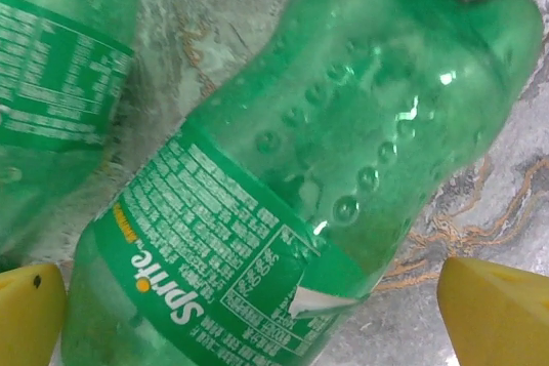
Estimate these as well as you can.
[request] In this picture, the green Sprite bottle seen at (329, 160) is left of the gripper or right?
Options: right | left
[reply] right
